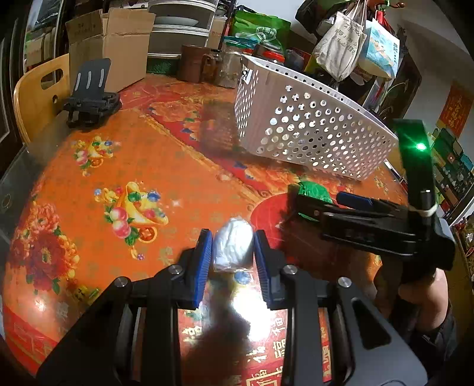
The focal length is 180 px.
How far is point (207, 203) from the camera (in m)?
0.181
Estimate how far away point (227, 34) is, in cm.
81.3
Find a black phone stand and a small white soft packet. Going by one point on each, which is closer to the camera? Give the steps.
Black phone stand: at (89, 98), depth: about 18.8 cm
Small white soft packet: at (233, 248), depth: about 11.3 cm
Depths: 11.3 < 18.8
Closer to the camera: small white soft packet
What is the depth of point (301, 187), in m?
0.209
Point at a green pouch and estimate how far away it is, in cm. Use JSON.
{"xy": [314, 191], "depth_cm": 21.2}
